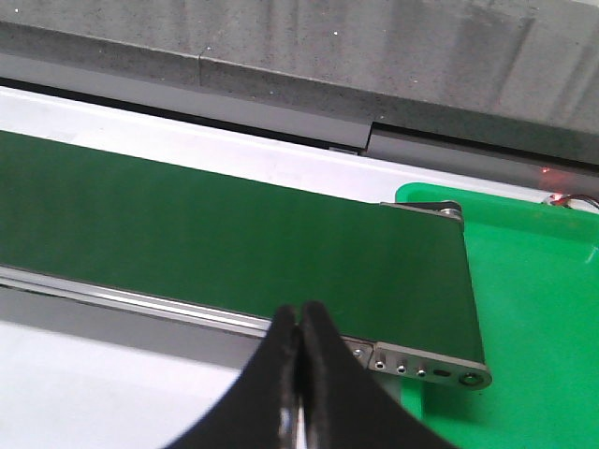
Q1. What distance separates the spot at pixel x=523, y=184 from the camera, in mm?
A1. 594 millimeters, roughly.

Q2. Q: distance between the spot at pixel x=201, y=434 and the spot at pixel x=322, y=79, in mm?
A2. I'd say 514 millimeters.

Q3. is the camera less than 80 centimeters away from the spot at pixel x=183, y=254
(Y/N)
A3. Y

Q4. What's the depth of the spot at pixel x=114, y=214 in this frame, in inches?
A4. Roughly 15 inches from the viewpoint.

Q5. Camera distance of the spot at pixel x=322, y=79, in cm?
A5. Roughly 54 centimeters.

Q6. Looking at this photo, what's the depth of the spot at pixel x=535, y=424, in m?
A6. It's about 0.35 meters away.

